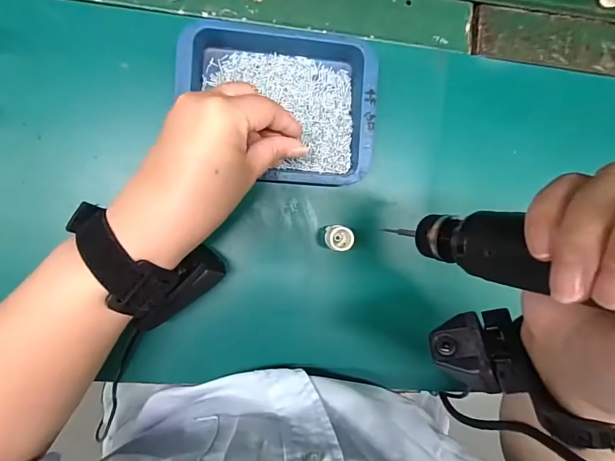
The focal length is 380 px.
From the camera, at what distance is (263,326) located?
0.362 metres

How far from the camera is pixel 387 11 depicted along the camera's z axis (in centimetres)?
33.4

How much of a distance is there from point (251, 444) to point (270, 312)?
0.139 meters

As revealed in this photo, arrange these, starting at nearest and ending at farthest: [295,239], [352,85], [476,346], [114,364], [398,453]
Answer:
[476,346] < [398,453] < [114,364] < [352,85] < [295,239]

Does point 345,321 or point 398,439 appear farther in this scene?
point 345,321

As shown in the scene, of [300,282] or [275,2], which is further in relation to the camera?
[300,282]

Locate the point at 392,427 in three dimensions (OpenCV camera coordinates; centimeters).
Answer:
(5.5, 12.8, 25.1)

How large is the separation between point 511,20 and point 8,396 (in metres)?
0.474

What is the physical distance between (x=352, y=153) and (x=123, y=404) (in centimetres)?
36.2

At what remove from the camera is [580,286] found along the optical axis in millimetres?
125

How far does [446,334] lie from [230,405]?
0.189 meters

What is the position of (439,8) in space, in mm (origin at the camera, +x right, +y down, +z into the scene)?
(119, -201, 343)

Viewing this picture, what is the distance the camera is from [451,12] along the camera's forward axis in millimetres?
344

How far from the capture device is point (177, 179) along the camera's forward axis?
0.221 m

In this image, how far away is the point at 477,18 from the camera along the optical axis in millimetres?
346

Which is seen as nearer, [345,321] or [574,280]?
[574,280]

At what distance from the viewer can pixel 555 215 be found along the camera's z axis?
138 mm

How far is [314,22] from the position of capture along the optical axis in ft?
1.062

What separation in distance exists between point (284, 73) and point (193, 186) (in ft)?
0.497

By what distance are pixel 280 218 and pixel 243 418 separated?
0.168 metres

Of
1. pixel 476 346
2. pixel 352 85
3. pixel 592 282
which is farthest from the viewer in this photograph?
pixel 352 85

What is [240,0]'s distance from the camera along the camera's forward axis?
12.34 inches

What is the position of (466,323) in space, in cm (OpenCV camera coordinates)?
(8.5, 5.0, 20.8)
